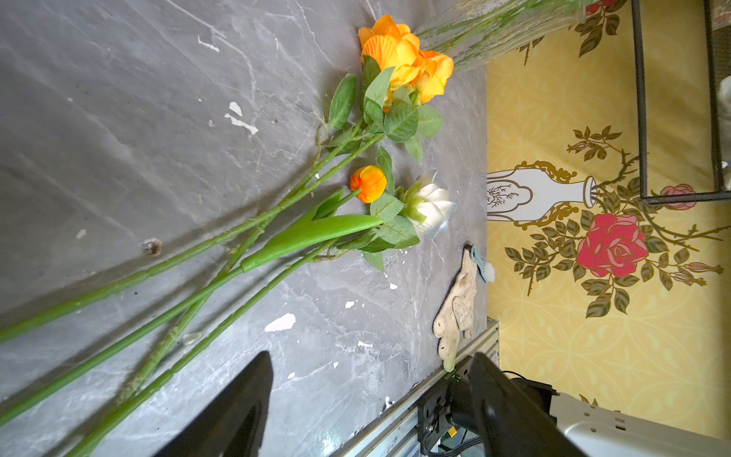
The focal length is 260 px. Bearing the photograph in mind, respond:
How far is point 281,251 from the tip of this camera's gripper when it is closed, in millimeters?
112

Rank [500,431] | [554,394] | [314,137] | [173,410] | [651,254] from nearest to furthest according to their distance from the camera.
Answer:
[500,431], [173,410], [314,137], [554,394], [651,254]

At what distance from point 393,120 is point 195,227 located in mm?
221

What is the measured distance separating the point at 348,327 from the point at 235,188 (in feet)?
0.55

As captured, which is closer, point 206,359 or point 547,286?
point 206,359

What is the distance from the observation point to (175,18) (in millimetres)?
159

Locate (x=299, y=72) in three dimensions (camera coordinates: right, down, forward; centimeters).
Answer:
(-6.0, -12.4, 22.8)

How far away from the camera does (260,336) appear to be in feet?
0.65

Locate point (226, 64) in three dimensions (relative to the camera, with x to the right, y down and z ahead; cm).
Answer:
(-10.0, -10.5, 18.2)

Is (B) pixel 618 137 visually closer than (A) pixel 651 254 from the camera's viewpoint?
No

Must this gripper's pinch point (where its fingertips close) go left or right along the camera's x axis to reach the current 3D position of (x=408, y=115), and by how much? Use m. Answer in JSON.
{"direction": "right", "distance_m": 0.050}

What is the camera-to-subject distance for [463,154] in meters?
0.52

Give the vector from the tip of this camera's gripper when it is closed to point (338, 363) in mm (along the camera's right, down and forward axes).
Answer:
(-29, 82, 159)

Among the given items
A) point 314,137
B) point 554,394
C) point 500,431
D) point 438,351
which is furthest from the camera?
point 438,351

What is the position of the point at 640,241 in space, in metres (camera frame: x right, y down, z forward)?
(0.552, 0.037, 0.515)

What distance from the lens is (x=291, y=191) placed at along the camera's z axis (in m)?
0.21

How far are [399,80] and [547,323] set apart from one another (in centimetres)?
62.7

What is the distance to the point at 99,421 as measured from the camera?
13.2cm

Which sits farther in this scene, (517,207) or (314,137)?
(517,207)

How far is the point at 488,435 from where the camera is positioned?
80 millimetres

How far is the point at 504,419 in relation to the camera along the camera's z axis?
67 millimetres

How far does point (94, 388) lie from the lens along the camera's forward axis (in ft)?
0.43

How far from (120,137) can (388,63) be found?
23.6cm

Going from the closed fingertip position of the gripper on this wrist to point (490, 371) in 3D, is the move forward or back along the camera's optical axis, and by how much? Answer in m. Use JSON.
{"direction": "back", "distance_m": 0.017}

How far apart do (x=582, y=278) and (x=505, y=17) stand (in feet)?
1.77

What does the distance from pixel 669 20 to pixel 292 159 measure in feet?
2.61

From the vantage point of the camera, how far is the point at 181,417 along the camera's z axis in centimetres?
15.8
